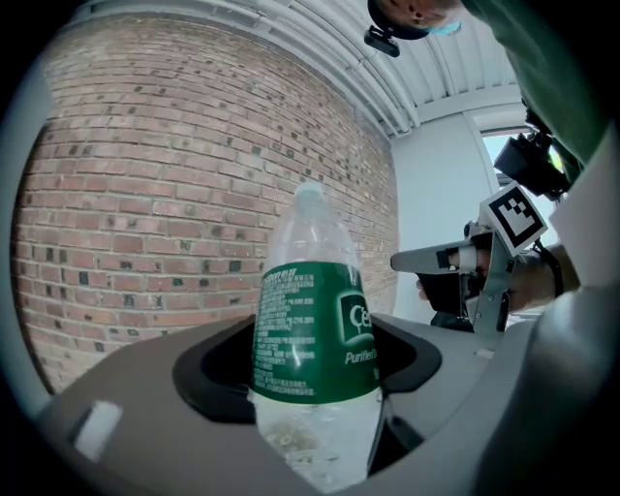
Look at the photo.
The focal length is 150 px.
The depth of the bottle at <312, 330> is 2.5 inches.
The z-distance from the camera to the spot at pixel <329, 138> is 31.6 inches.
Comparing the spot at pixel <384, 269> with the spot at pixel <414, 264>, the object at greater depth is the spot at pixel <384, 269>.
The spot at pixel <230, 268> is at a depth of 18.4 inches.
The photo places the spot at pixel <318, 176> at a depth of 28.9 inches.
